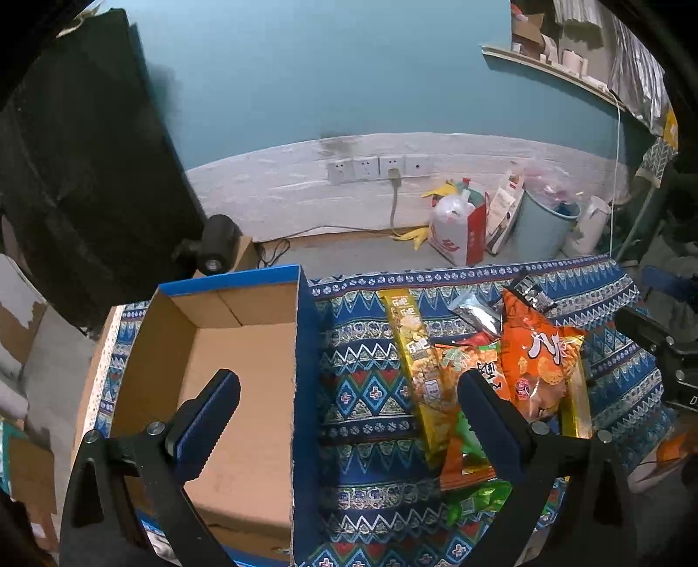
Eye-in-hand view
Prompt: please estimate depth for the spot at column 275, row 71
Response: 54 cm

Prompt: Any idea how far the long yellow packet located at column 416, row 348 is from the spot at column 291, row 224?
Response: 82 cm

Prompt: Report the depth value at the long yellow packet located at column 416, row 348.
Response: 30 cm

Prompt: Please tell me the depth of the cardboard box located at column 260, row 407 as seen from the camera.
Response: 31 cm

